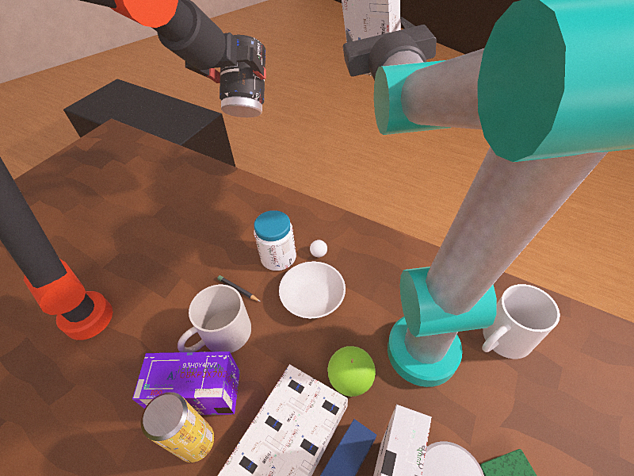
Comparing the spot at (x=11, y=149) and the box at (x=191, y=380), the smaller distance from the camera belongs to the box at (x=191, y=380).
Straight-line distance, the ball at (x=318, y=248) to the box at (x=191, y=380): 31.6 cm.
The distance between the camera and the bowl at (x=312, y=289) comes out to 68.8 cm.
The spot at (x=11, y=149) lies at a distance from the spot at (x=511, y=336) of about 282.6 cm.
The ball at (x=318, y=248) is at a depth of 71.5 cm.
The depth at the mug at (x=217, y=315) is 66.2 cm.
